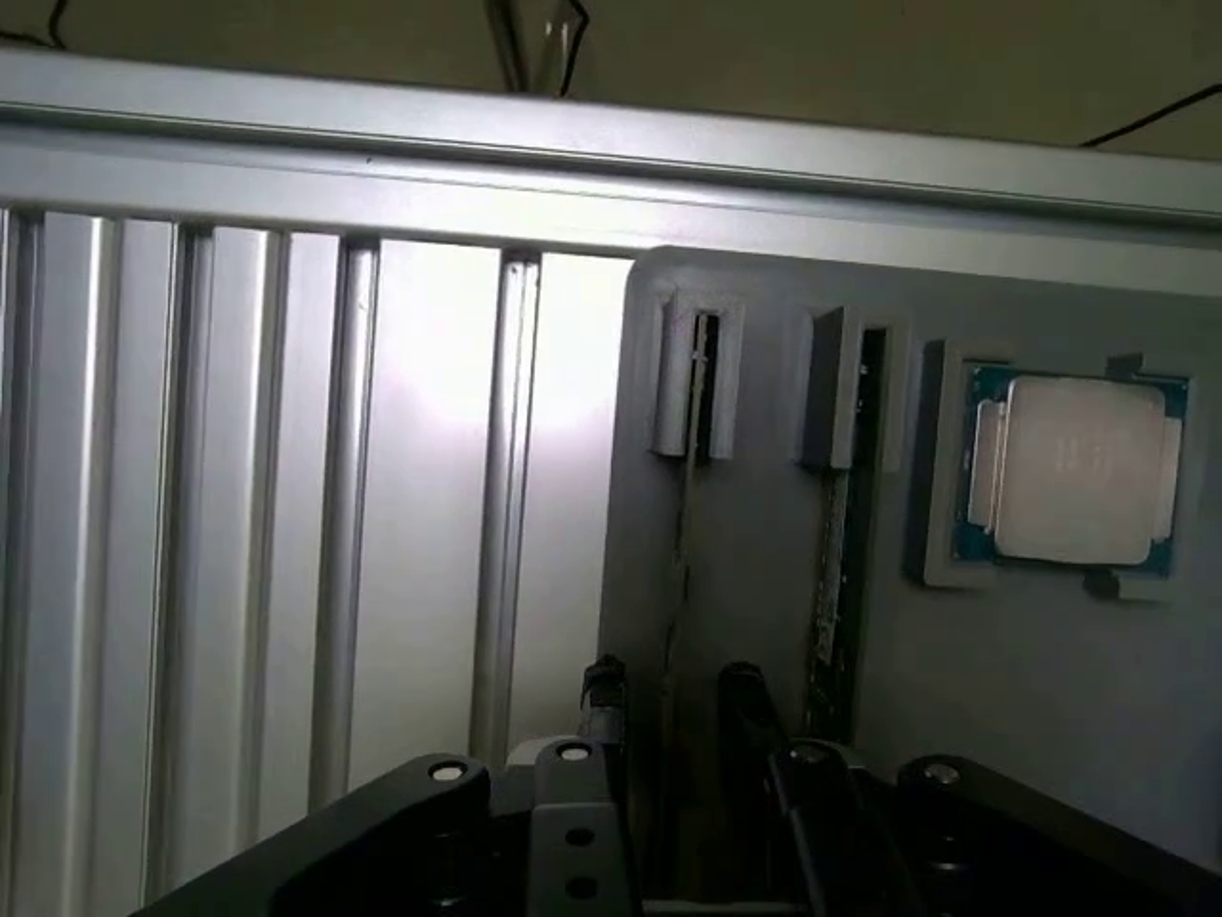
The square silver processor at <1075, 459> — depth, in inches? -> It's roughly 6.7 inches from the lens.
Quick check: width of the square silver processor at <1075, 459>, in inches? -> Maybe 1.9 inches.
